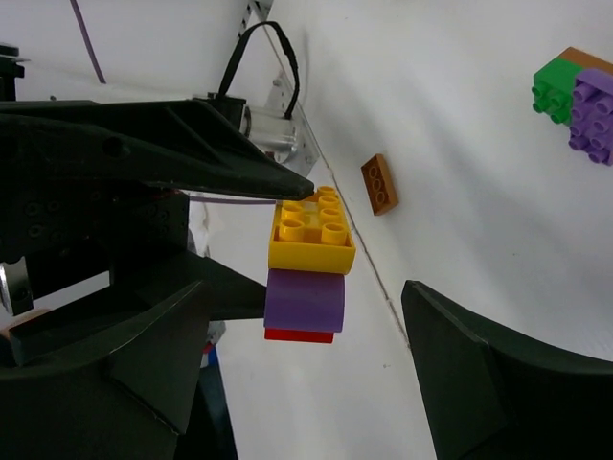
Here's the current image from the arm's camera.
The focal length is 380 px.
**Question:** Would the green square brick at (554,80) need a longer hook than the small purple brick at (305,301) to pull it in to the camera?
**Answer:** yes

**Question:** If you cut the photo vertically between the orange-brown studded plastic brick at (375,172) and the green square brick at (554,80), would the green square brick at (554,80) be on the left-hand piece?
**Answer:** no

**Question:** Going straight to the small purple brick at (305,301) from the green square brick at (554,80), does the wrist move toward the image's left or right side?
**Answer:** left

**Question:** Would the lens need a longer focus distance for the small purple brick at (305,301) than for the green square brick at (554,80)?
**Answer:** no

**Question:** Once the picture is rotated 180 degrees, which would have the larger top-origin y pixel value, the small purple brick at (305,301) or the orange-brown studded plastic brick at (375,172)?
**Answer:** the orange-brown studded plastic brick

